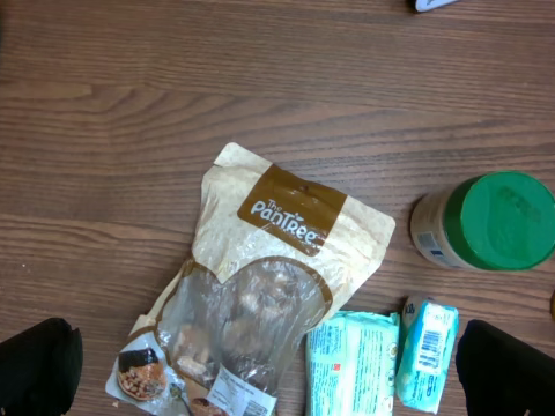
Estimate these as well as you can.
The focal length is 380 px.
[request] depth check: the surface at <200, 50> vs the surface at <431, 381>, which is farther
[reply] The surface at <200, 50>
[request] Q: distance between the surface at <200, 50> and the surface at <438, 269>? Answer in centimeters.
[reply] Approximately 28.8 centimetres
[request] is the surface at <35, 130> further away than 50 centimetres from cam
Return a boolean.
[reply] False
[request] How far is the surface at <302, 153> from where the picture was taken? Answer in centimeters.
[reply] Approximately 33.5 centimetres
